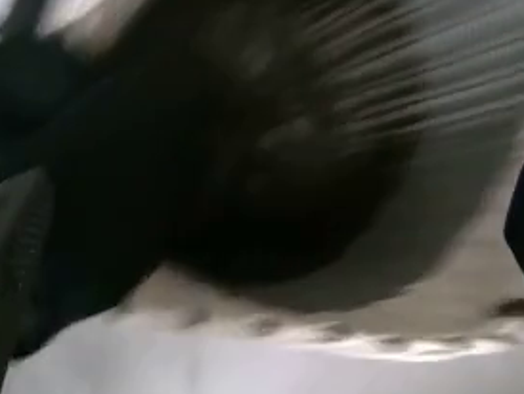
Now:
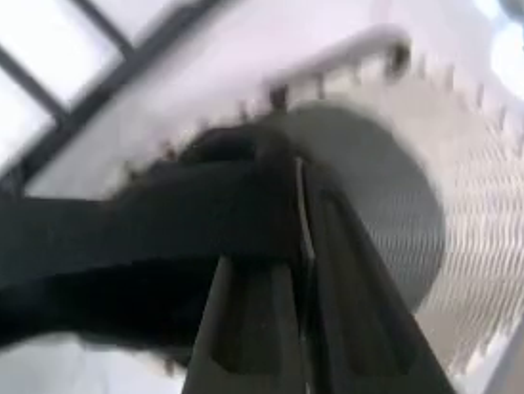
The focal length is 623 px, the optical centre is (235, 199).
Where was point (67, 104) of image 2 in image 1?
[0, 21]
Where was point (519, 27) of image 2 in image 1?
out of view
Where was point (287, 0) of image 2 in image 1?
out of view
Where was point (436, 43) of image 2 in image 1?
out of view
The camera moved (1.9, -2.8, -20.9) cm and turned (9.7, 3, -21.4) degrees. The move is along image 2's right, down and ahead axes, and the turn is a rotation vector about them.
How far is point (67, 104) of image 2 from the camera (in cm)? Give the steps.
Match in image 1: (0, 21)
Lens distortion: small
With the camera's turn undone = (0, 21) rotated by (-9.7, -3, 21.4) degrees = (35, 50)
Disparity in y = 50 - 104 = -54 px
Pixels from centre = 50 - 199 = -149 px
Depth = (focal length * move down - pixels from centre * move ahead) / disparity = (623 * (-2.8) - (-149) * (-20.9)) / (-54) = (-1744.4 - 3114.1) / (-54) = -4858.5 / (-54) = 90.0 cm
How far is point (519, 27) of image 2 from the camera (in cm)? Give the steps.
Match in image 1: out of view, so can't triangulate
Estimated depth ≈ 126.8 cm
